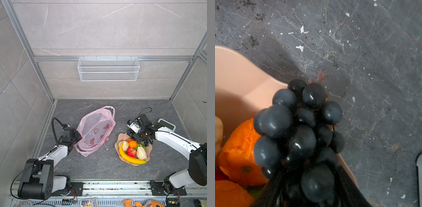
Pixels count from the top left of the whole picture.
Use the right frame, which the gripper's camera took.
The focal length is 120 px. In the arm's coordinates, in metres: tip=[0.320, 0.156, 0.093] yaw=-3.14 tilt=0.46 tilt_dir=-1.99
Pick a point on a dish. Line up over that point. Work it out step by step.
Dish: pixel (215, 75)
Spot straight below the gripper: (299, 136)
Offset right in the image ≈ -0.081 m
Offset up in the image ≈ 0.074 m
Image right, in the arm's axes = (cos(yaw), sin(yaw)) = (cos(-3.14), sin(-3.14)) = (-1.000, -0.002)
Image up, in the arm's axes = (-sin(yaw), cos(yaw)) = (0.002, -1.000)
Move = offset right · image right + offset up · image up = -0.081 · (-1.000, -0.002) + 0.074 · (0.002, -1.000) = (0.081, -0.074) m
Target = tip + move = (0.320, 0.156) + (0.081, -0.074) = (0.401, 0.082) m
Length of the move = √(0.081² + (-0.074)²) = 0.110 m
Lined up before the move (within 0.02 m)? 0.110 ≥ 0.02, so no
